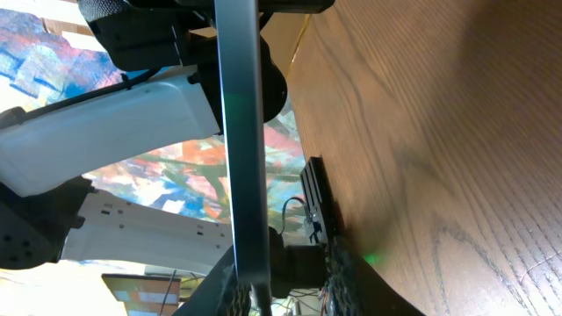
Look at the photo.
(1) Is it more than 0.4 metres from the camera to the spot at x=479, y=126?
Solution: nope
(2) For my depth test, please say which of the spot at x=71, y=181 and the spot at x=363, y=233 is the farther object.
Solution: the spot at x=363, y=233
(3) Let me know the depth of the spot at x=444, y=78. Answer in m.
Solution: 0.295 metres
